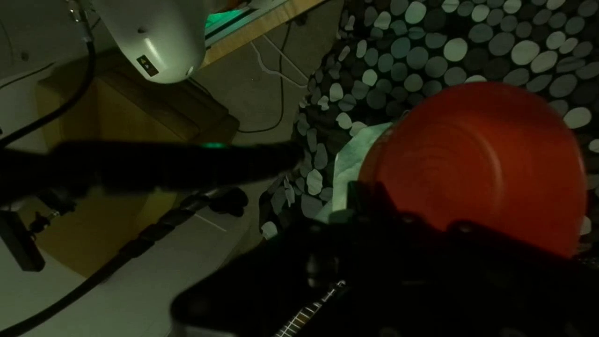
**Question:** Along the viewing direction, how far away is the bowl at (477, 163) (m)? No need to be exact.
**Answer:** Roughly 0.2 metres from the viewpoint.

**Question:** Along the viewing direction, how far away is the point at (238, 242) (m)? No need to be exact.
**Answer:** Roughly 2.2 metres from the viewpoint.

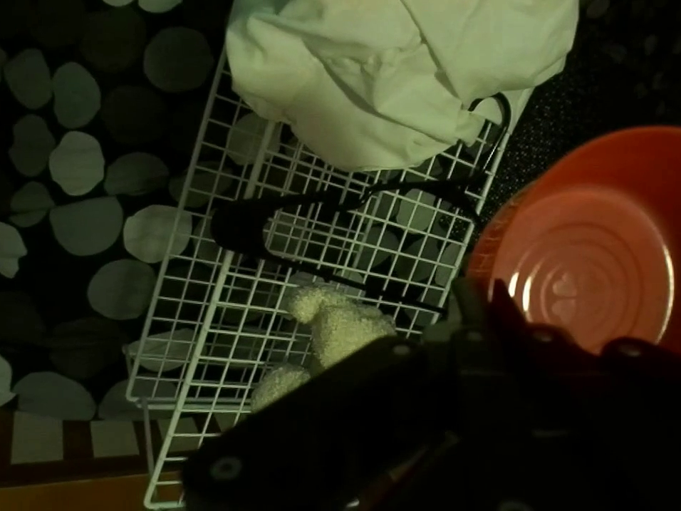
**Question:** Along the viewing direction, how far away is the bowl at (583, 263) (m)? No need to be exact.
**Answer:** Roughly 0.2 metres from the viewpoint.

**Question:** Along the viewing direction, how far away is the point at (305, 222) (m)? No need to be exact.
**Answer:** Roughly 0.5 metres from the viewpoint.

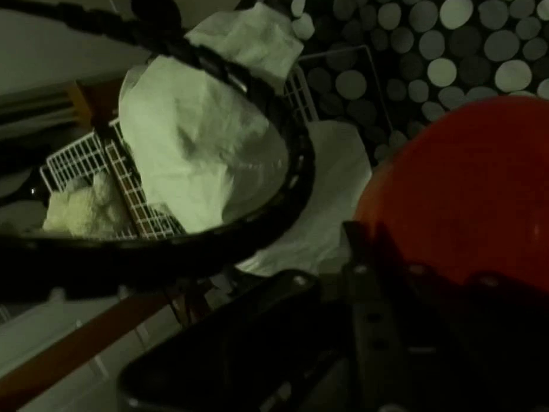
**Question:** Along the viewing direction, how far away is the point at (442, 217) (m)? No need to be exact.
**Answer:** Roughly 0.2 metres from the viewpoint.

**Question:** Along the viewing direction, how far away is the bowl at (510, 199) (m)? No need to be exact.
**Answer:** Roughly 0.2 metres from the viewpoint.

